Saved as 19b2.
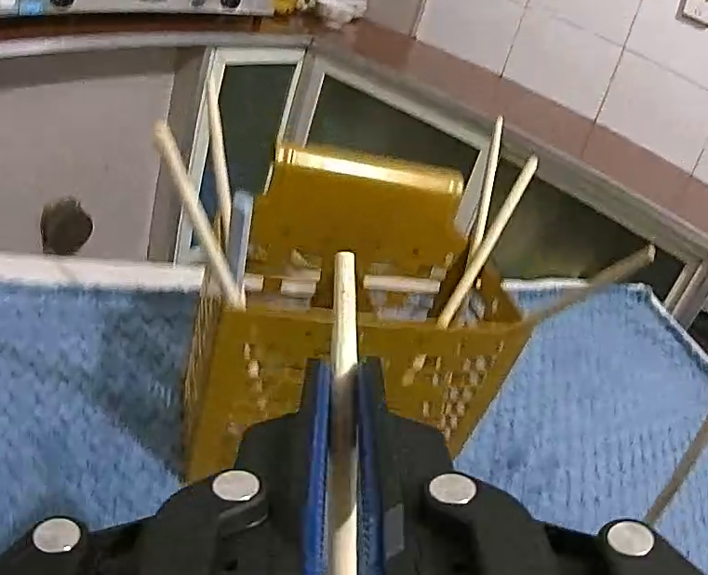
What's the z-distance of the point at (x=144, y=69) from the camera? 1061 mm.
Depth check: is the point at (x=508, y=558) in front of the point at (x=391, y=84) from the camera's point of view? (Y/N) Y.
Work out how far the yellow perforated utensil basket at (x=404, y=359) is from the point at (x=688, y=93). 1504 mm.
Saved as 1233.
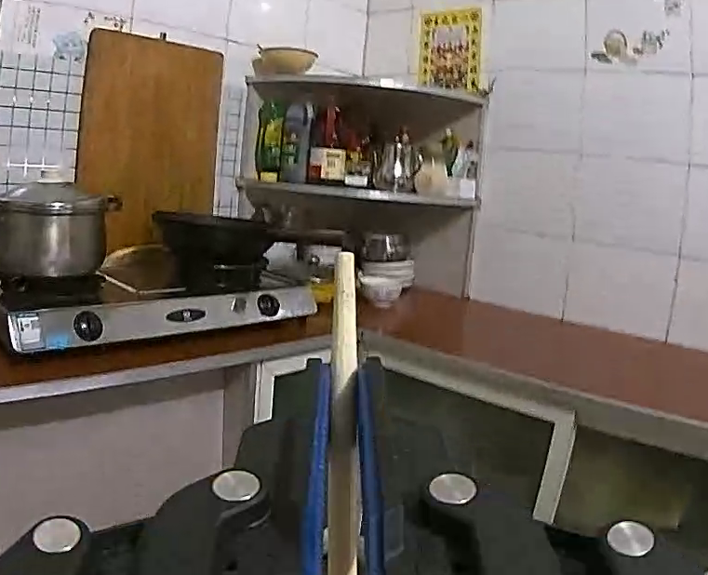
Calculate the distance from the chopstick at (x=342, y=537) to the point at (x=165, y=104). 1528 mm.
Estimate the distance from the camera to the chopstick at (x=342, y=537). 110 mm.
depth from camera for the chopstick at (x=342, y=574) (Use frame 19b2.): 108 mm.
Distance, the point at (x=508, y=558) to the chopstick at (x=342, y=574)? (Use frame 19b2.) 53 mm.
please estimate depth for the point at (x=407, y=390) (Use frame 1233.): 1313 mm.
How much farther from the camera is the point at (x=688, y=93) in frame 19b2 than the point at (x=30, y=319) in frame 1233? 489 mm.
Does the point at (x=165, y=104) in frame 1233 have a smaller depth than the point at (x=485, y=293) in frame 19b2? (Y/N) N.
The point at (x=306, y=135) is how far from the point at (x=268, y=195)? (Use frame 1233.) 233 mm.
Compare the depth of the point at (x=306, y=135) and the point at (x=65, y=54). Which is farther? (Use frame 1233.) The point at (x=306, y=135).
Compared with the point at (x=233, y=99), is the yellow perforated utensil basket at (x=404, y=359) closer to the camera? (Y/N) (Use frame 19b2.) Y.
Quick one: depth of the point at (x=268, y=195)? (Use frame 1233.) 1760 mm.
